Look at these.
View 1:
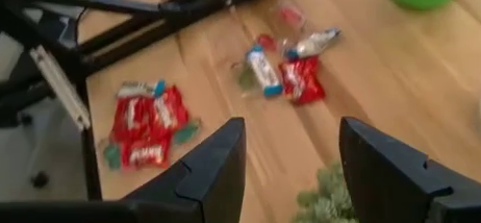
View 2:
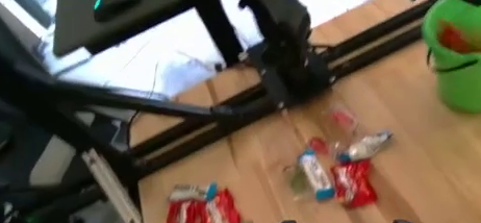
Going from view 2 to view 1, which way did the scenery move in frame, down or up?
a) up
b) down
a
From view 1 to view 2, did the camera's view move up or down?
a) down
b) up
b
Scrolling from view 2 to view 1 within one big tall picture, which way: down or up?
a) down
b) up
a
